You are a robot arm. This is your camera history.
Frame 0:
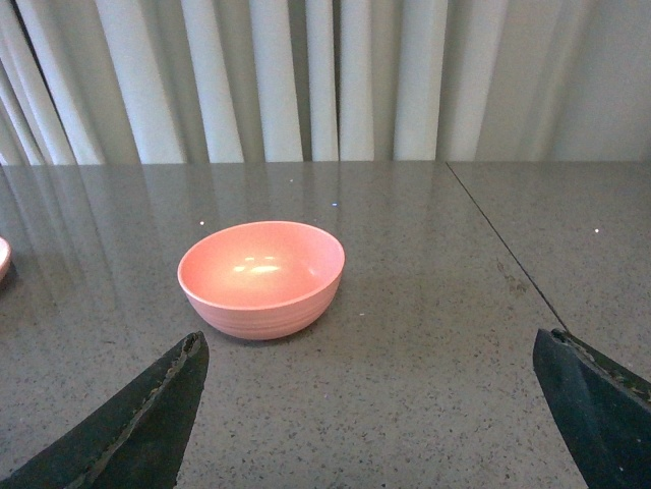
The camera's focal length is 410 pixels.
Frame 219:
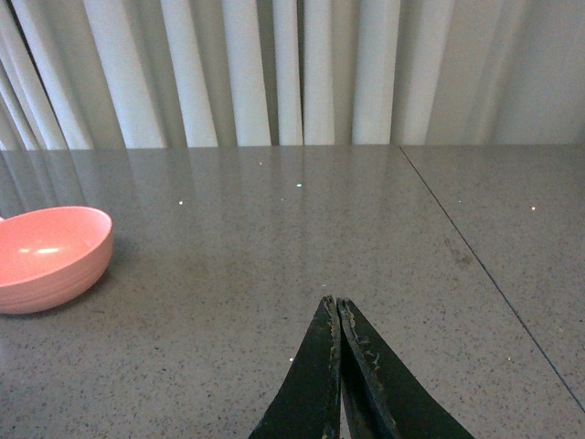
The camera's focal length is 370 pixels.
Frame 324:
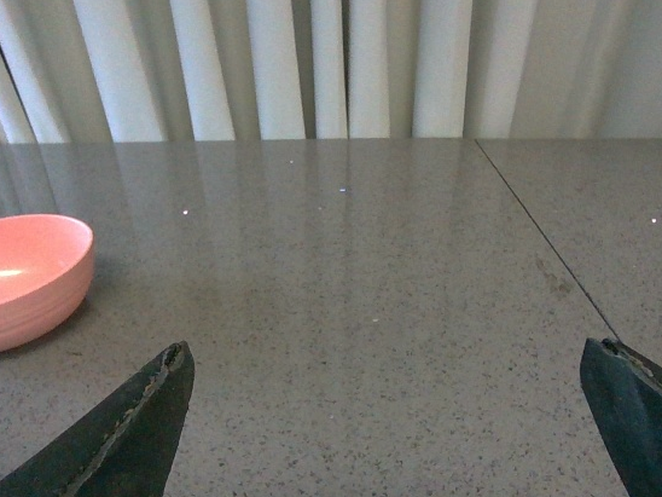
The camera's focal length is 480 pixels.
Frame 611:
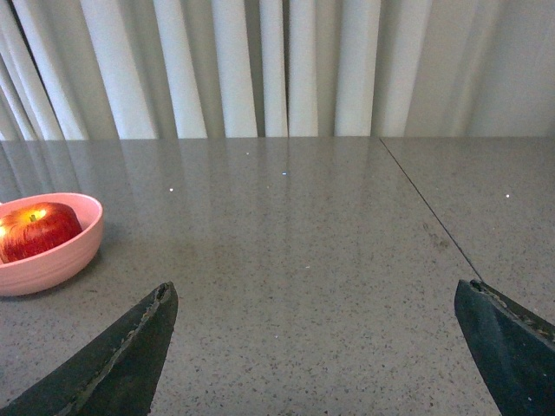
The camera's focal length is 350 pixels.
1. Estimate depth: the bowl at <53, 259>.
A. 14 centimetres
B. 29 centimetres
B. 29 centimetres
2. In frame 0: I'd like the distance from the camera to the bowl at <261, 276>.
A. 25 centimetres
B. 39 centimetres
B. 39 centimetres
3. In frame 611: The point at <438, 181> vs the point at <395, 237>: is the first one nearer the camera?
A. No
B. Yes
A. No
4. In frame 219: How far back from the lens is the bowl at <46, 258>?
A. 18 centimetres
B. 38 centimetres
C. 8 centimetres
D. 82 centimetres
B. 38 centimetres
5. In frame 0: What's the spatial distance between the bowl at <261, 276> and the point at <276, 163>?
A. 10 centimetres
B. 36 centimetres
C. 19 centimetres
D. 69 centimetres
B. 36 centimetres
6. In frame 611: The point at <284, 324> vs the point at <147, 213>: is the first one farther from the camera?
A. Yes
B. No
B. No
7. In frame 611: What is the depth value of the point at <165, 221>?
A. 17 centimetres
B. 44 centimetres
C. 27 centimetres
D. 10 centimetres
B. 44 centimetres
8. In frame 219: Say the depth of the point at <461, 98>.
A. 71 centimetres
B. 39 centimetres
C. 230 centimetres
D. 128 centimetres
A. 71 centimetres
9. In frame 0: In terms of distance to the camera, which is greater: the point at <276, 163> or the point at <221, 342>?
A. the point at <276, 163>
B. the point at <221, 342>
A. the point at <276, 163>
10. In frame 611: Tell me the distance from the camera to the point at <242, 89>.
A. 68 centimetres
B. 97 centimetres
A. 68 centimetres
